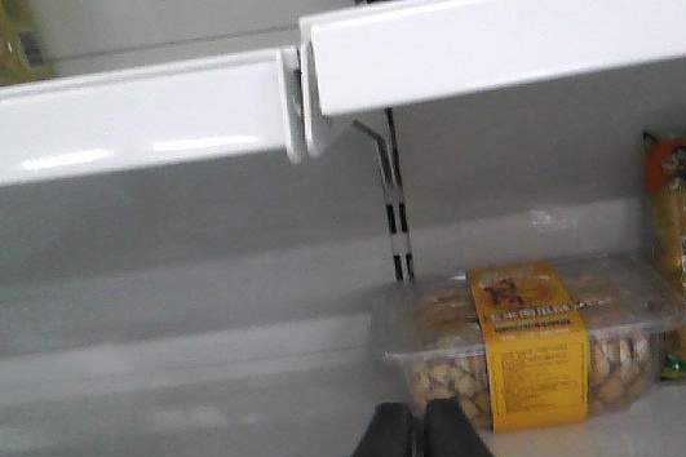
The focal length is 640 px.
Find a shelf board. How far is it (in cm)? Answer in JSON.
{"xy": [159, 115], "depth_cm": 21.8}
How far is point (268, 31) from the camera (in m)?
0.537
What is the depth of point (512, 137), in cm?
55.9
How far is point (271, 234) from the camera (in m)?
0.599
